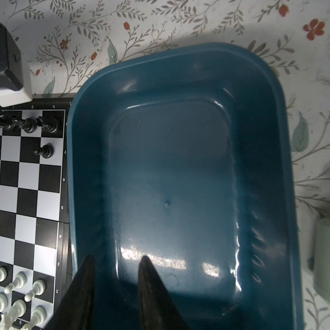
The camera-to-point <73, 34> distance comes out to 21.4 cm.
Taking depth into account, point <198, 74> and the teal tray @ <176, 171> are 9.0 cm apart.
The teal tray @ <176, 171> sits 21.0 cm from the camera.
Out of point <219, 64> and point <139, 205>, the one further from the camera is point <139, 205>.
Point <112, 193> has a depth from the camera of 21.1 cm.
